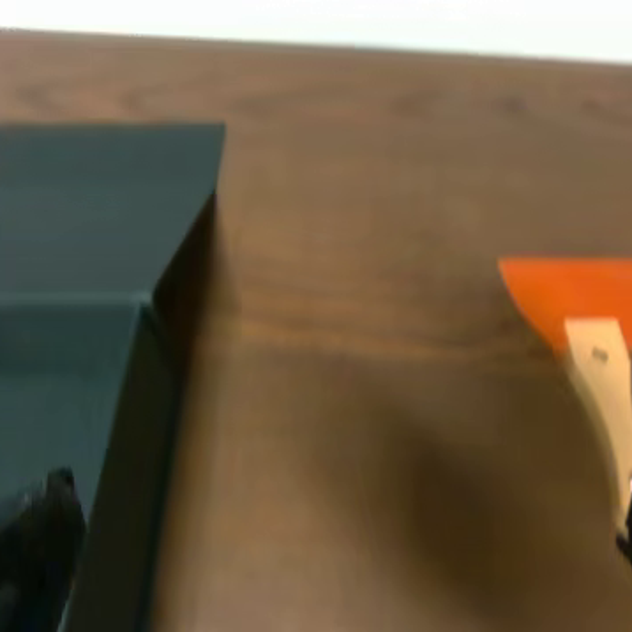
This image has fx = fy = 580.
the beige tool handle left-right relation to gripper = right
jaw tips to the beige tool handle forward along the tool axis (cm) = 22.3
